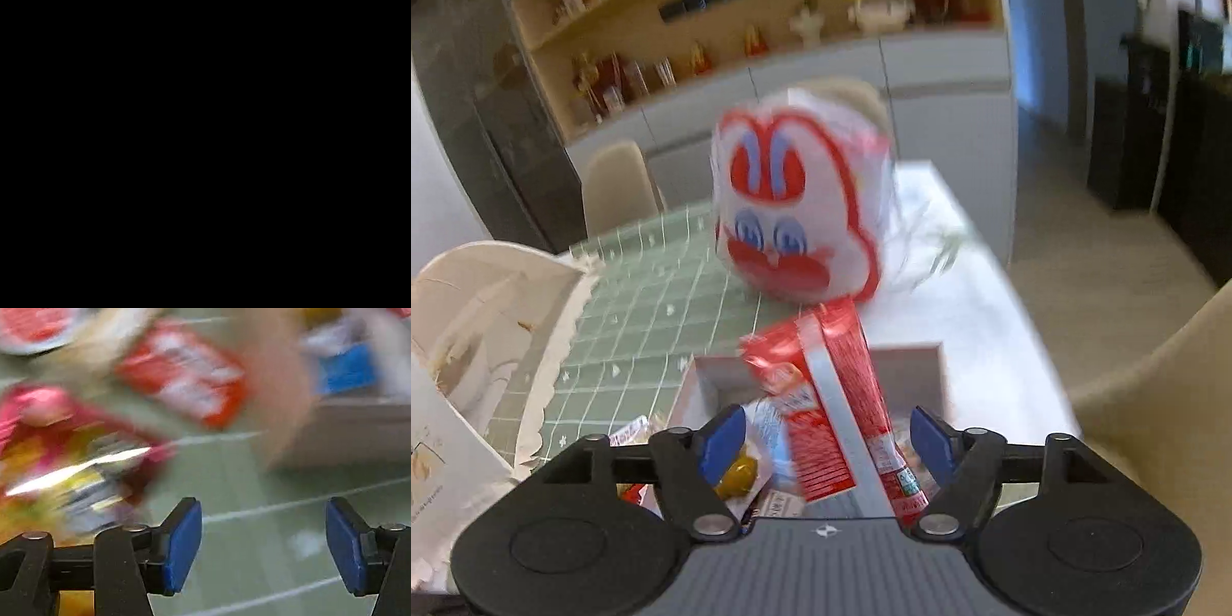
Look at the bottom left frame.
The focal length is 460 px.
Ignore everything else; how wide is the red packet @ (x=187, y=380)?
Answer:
3 in
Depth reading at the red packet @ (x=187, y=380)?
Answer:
11 in
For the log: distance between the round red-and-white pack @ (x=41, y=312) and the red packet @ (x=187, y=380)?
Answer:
4 in
